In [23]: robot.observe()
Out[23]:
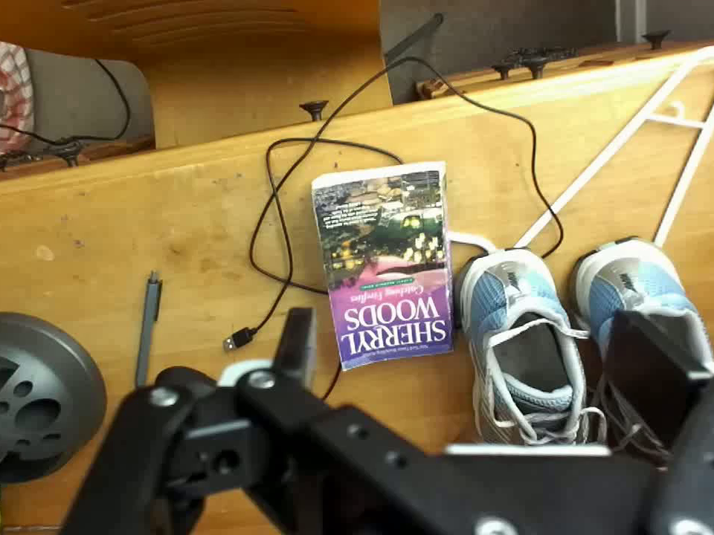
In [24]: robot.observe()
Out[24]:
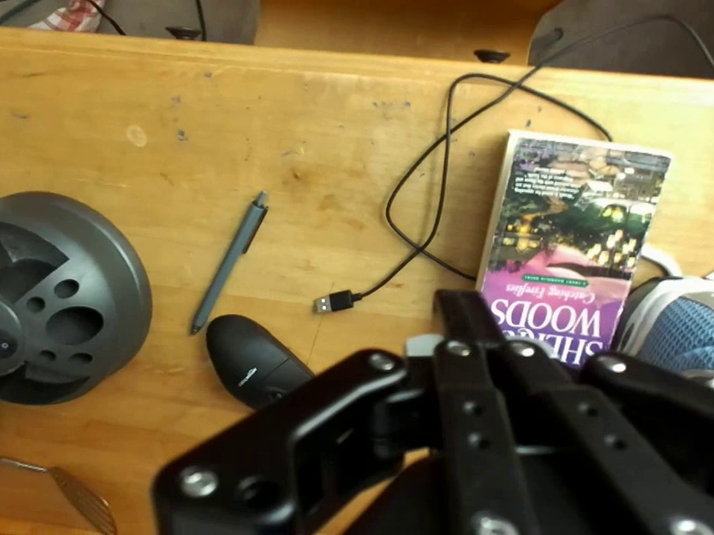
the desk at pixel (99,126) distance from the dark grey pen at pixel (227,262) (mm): 142
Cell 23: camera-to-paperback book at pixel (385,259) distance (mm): 459
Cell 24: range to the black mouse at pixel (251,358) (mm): 438
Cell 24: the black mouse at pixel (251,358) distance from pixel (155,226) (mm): 133
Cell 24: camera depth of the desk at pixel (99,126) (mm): 420
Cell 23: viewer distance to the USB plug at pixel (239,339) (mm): 531
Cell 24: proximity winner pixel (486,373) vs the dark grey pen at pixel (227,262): pixel (486,373)
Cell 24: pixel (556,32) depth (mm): 1038
